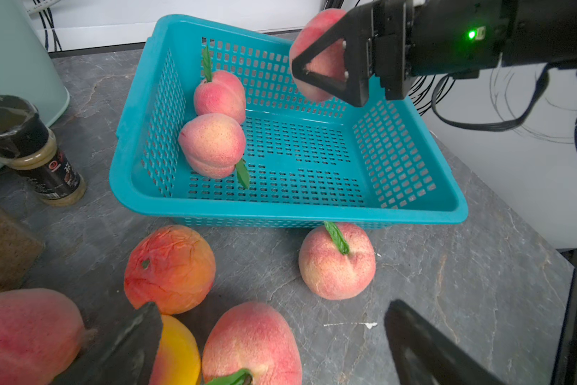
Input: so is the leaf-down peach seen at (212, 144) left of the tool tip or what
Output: Yes.
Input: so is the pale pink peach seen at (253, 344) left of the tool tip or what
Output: Yes.
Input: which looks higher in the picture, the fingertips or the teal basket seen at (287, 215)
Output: The teal basket seen at (287, 215).
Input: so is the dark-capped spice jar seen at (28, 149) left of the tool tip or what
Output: Yes.
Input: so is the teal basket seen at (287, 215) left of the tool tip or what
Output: No.
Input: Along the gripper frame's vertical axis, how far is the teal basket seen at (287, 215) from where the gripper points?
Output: Down: 26 mm.
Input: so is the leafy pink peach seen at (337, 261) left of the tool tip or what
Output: No.
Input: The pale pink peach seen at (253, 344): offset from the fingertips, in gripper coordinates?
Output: Left: 14 mm, down: 91 mm and forward: 40 mm.
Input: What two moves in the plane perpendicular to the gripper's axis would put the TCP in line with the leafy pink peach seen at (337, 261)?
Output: Right: 63 mm and down: 84 mm.
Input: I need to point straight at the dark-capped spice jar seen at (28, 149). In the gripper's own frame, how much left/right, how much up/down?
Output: Left: 190 mm and up: 23 mm.
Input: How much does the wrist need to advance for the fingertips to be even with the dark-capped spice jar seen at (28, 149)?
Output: 111 mm.
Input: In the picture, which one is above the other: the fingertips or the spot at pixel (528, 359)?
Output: The fingertips.
